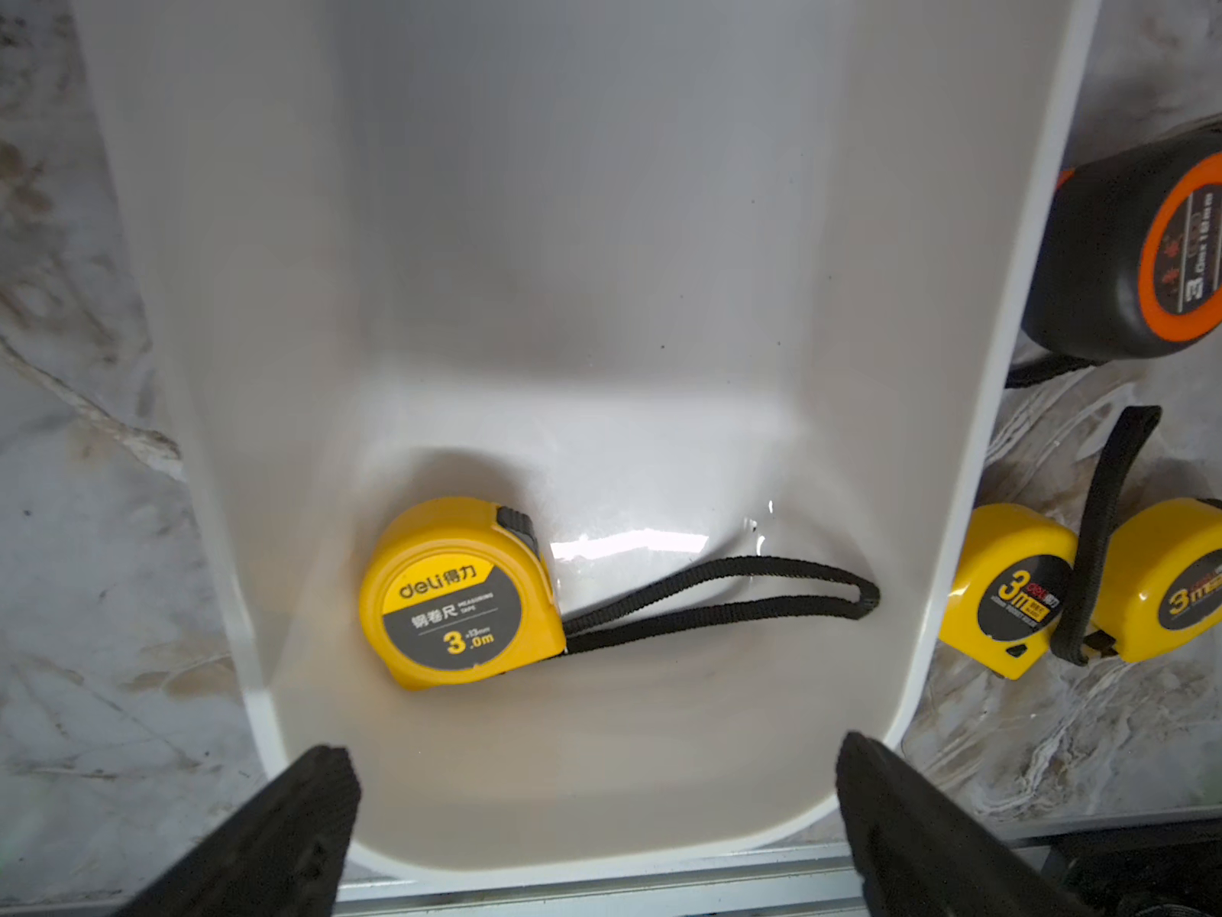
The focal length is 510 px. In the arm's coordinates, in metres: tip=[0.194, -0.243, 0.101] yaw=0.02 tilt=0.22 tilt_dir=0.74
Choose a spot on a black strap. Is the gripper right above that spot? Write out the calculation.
Black strap: at (785, 606)
Going straight down, the gripper lands at: (555, 548)
Error right in the image ≈ 0.071 m
Error up in the image ≈ -0.010 m
Image right, in the arm's axes = (cos(yaw), sin(yaw)) = (cos(0.02), sin(0.02)) = (1.000, 0.020)
Image up, in the arm's axes = (-sin(yaw), cos(yaw)) = (-0.020, 1.000)
Move = error right * image right + error up * image up = 0.071 * (1.000, 0.020) + (-0.010) * (-0.020, 1.000) = (0.071, -0.009) m
New position = tip + move = (0.194, -0.243) + (0.071, -0.009) = (0.265, -0.252) m
Length of the move = sqrt(0.071^2 + (-0.009)^2) = 0.072 m
Lined up (within 0.02 m)? 0.072 >= 0.02, so no
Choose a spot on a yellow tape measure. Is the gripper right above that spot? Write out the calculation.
Yellow tape measure: at (1157, 581)
Going straight down, the gripper lands at: (555, 548)
Error right in the image ≈ 0.221 m
Error up in the image ≈ -0.016 m
Image right, in the arm's axes = (cos(yaw), sin(yaw)) = (cos(0.02), sin(0.02)) = (1.000, 0.020)
Image up, in the arm's axes = (-sin(yaw), cos(yaw)) = (-0.020, 1.000)
Move = error right * image right + error up * image up = 0.221 * (1.000, 0.020) + (-0.016) * (-0.020, 1.000) = (0.221, -0.012) m
New position = tip + move = (0.194, -0.243) + (0.221, -0.012) = (0.415, -0.255) m
Length of the move = sqrt(0.221^2 + (-0.012)^2) = 0.221 m
Lined up (within 0.02 m)? 0.221 >= 0.02, so no
